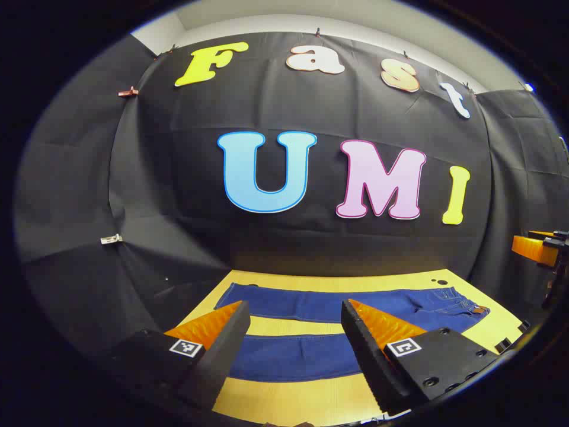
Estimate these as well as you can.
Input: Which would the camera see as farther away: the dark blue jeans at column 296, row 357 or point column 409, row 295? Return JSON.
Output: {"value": "point column 409, row 295"}
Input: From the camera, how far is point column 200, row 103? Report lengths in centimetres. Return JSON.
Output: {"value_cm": 50.0}
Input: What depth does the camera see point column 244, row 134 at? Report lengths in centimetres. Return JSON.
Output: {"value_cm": 53.8}
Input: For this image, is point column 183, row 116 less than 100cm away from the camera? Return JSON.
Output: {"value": true}
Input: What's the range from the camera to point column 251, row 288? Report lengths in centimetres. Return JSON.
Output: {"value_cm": 64.4}
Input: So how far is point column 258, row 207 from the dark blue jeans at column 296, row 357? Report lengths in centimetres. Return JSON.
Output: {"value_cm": 50.6}
